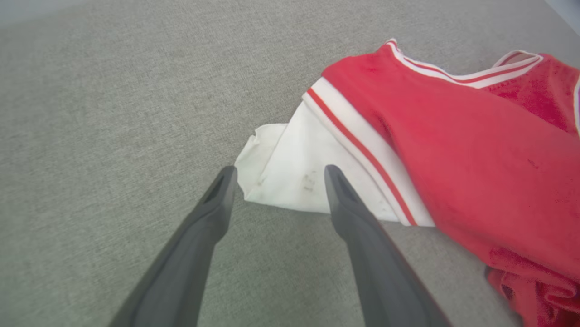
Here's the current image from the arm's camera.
Operator: Could you tell me how far apart the surface at <257, 67> and the surface at <143, 213> really are? Give it in centimetres. No need to be exact.
Robot: 13cm.
Operator: Find the depth of the surface at <255, 193>. Give it in centimetres. No need to be exact.
Robot: 14cm.
Operator: Range to the surface at <289, 111>? Give it in centimetres. No need to be exact.
Robot: 17cm.
Operator: depth from camera for the surface at <330, 124>
Give it in centimetres. No need to be exact.
Robot: 14cm.
